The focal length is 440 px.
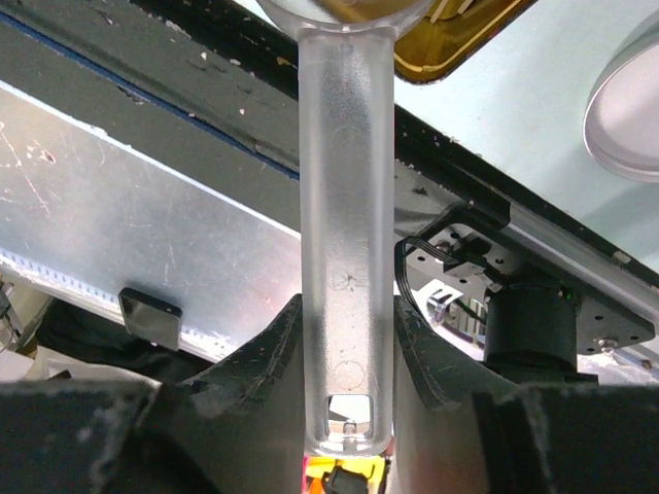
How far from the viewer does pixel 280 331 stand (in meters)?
0.107

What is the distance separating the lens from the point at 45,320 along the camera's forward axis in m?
0.839

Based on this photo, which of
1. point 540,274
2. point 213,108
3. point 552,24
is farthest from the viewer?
point 540,274

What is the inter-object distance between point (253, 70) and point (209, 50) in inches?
1.02

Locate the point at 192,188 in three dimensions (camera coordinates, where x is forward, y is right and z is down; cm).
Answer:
(35.6, -10.8, -4.6)

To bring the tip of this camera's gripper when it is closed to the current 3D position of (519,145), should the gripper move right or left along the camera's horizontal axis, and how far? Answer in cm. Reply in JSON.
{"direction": "right", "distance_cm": 10.0}

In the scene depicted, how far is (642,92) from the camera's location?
197 millimetres

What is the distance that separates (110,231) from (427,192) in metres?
0.331

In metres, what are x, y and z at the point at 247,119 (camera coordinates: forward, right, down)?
(0.284, -0.052, -0.081)

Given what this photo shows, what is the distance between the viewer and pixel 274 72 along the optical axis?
0.257 m

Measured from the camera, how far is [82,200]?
419 mm

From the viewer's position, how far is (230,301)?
0.515 meters

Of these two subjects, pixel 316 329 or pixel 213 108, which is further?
pixel 213 108

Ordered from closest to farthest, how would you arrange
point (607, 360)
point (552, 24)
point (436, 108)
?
point (552, 24), point (436, 108), point (607, 360)

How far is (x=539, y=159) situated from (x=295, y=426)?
0.710ft

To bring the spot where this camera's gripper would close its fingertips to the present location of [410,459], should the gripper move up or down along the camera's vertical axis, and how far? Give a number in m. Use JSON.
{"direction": "down", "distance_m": 0.020}

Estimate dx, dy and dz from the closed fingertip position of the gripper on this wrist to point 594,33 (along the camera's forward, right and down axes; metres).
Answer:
(0.037, 0.109, -0.111)

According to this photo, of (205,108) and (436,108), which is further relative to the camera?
(205,108)

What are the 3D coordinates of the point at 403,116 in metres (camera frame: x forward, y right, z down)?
(0.272, 0.046, -0.080)

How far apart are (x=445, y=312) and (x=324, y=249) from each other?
1.032ft

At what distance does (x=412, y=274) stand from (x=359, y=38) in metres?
0.271

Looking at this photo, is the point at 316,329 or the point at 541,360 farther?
the point at 541,360

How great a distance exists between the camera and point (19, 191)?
1.453 feet

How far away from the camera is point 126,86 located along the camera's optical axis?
0.937ft

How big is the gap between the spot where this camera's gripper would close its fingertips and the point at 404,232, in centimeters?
18.7

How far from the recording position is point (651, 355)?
0.370m
